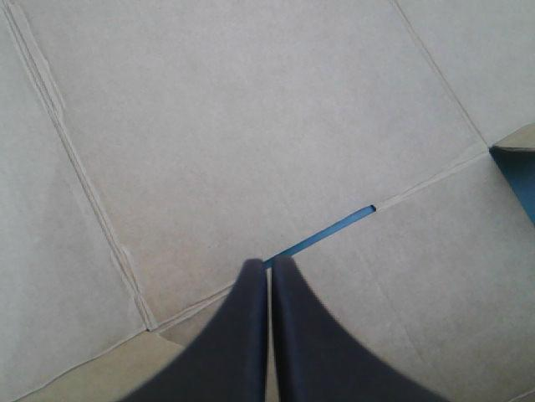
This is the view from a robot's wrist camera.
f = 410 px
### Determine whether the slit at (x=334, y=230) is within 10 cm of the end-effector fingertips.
Yes

